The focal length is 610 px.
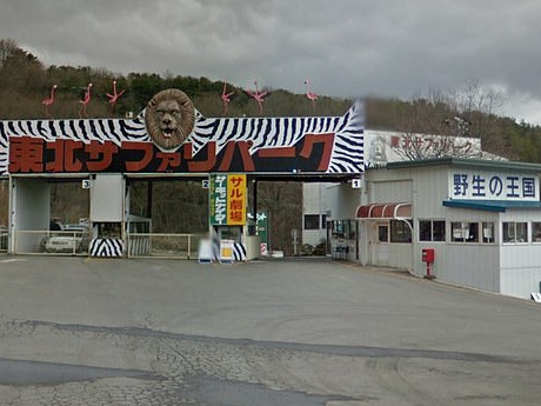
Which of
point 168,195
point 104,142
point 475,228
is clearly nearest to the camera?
point 475,228

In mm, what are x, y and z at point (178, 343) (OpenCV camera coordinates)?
(-1553, 2354, 10326)

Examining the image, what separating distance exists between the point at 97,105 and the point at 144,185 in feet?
22.8

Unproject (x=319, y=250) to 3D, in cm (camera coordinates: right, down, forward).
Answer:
(368, 355, 4630)

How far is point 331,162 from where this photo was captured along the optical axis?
27615 millimetres

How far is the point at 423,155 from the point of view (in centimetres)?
4580

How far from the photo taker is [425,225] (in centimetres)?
2613

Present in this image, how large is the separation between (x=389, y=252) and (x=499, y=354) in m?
17.3

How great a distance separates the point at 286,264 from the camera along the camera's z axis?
27.0m

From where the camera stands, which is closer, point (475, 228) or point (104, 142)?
point (475, 228)

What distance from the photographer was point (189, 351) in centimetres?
972

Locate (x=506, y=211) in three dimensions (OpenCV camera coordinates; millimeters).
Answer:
(8912, 311, 23154)

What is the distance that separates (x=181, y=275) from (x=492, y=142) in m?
36.6

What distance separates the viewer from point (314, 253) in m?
46.5

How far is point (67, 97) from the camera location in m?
48.5

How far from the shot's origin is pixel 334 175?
28739mm

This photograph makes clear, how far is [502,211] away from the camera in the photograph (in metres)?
23.0

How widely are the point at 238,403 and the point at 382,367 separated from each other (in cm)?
305

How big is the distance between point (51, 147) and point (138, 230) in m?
5.64

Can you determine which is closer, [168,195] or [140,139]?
[140,139]

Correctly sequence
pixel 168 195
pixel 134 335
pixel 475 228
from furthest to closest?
pixel 168 195 > pixel 475 228 > pixel 134 335

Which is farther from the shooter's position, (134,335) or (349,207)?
(349,207)

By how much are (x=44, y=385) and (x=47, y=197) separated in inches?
1074
